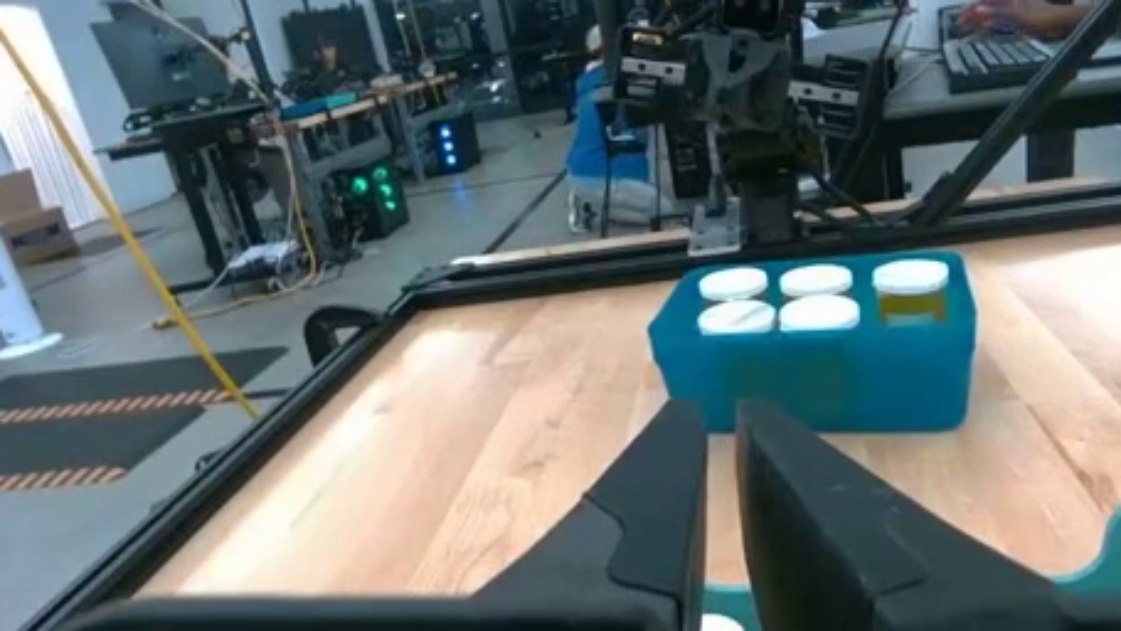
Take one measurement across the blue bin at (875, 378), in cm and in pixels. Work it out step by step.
Physical size ≈ 17.4 cm
Edge pixels: (651, 341), (974, 341)
Size in pixels = 974 − 651 = 323 px
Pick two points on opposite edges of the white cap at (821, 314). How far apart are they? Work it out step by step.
Physical size ≈ 4.4 cm
Edge pixels: (779, 314), (858, 314)
Size in pixels = 858 − 779 = 79 px
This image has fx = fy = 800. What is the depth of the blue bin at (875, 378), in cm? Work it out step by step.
Distance from the camera = focal length × physical size ÷ size in pixels = 800 × 17.4 ÷ 323 = 43.1 cm
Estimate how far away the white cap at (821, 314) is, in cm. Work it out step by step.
Distance from the camera = focal length × physical size ÷ size in pixels = 800 × 4.4 ÷ 79 = 44.6 cm
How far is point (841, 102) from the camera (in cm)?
56.5
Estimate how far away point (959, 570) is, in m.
0.06
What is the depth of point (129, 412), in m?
2.98
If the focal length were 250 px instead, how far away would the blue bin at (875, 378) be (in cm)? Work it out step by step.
Distance from the camera = focal length × physical size ÷ size in pixels = 250 × 17.4 ÷ 323 = 13.5 cm
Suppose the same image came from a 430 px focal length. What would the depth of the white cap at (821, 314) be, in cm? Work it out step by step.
Distance from the camera = focal length × physical size ÷ size in pixels = 430 × 4.4 ÷ 79 = 23.9 cm
